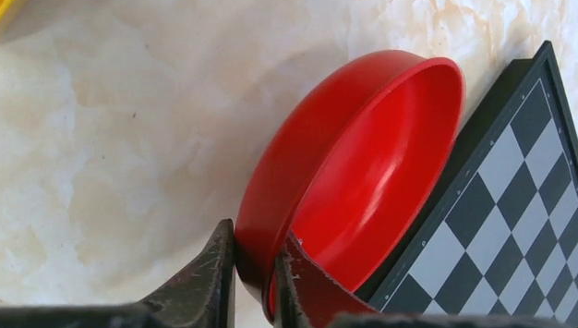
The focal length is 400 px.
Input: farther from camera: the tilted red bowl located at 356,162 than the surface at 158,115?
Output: Yes.
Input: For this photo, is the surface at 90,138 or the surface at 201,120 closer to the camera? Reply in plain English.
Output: The surface at 90,138 is the nearer one.
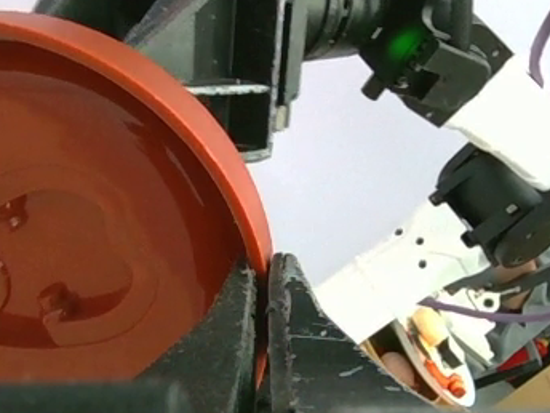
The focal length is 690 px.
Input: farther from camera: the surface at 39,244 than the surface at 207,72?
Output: No.
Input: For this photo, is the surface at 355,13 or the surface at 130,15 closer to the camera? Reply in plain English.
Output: The surface at 130,15 is the nearer one.
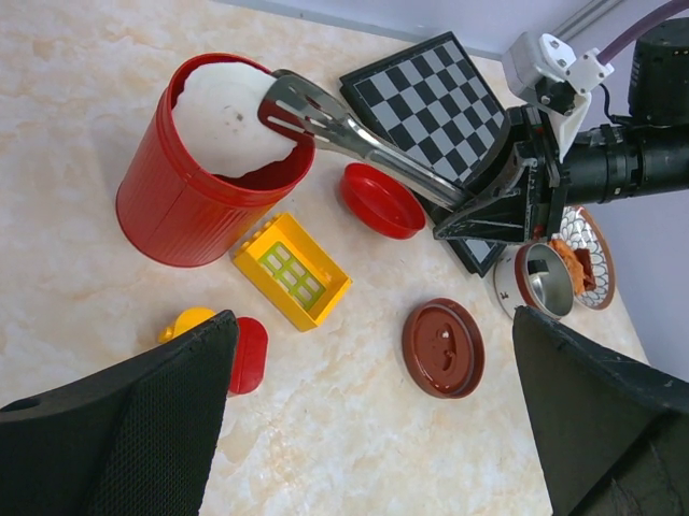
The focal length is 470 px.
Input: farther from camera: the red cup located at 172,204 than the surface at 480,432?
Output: No.
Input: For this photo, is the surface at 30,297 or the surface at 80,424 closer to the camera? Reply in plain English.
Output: The surface at 80,424 is the nearer one.
